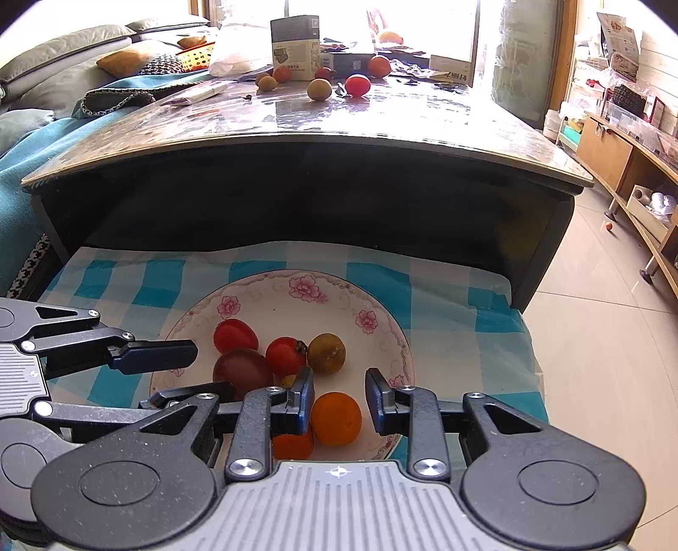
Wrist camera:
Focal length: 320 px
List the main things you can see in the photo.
I can see a gripper, a plate of small round fruits, a checkered cloth, a table with more fruits and boxes on it, cushions, and a wooden shelf unit.
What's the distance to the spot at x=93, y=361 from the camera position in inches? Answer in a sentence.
From the viewpoint of this photo, the spot at x=93, y=361 is 4.9 inches away.
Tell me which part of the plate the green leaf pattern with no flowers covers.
The plate has pink flowers on it.
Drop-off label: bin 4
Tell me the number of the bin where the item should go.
The item should go in bin 4.
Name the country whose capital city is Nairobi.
Kenya
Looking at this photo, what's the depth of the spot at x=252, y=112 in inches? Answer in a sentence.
The photo places the spot at x=252, y=112 at a depth of 10.0 inches.
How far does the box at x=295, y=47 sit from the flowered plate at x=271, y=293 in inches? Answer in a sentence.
The estimated distance from the box at x=295, y=47 to the flowered plate at x=271, y=293 is 17.5 inches.
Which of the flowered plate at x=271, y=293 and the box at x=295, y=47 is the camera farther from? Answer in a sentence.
Of the pair the flowered plate at x=271, y=293 and the box at x=295, y=47, the one farther out is the box.
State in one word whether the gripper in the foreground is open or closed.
Open
